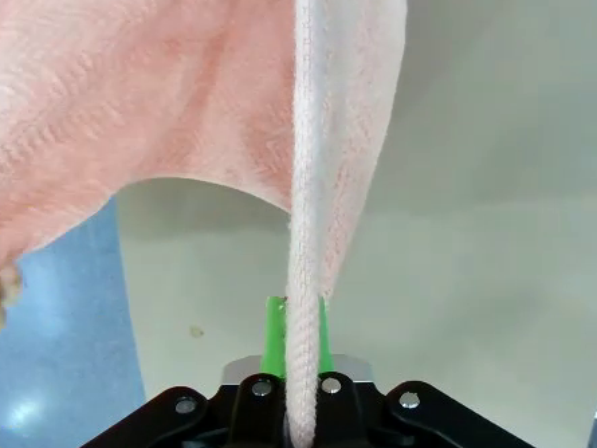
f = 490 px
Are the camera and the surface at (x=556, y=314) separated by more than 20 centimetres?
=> yep
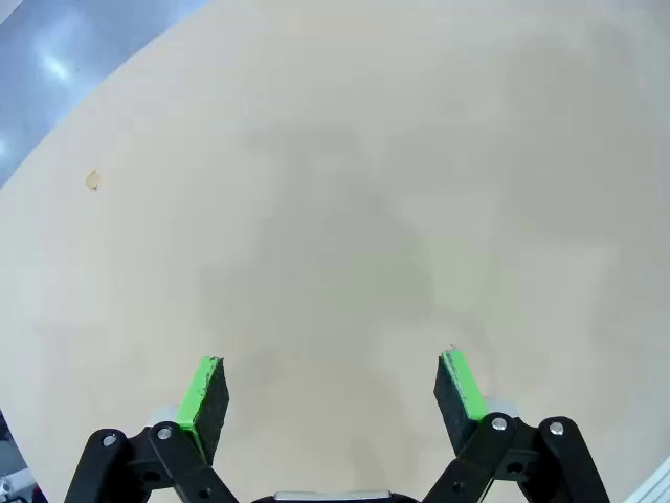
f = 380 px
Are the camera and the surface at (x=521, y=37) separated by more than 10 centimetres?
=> yep
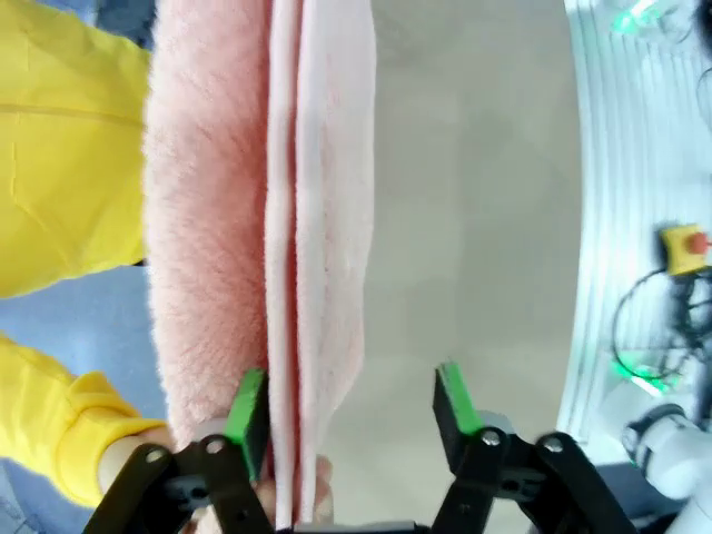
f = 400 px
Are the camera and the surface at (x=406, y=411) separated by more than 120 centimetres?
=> nope
